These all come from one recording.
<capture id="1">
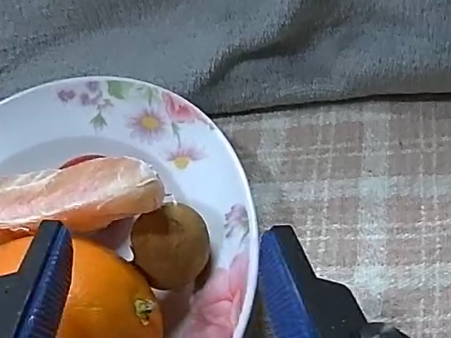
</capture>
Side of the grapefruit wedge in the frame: left.
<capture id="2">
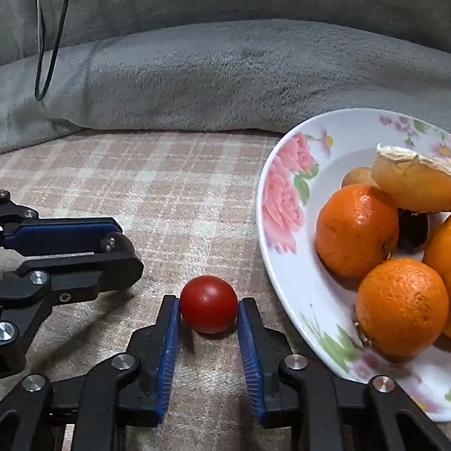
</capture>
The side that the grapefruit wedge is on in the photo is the right.
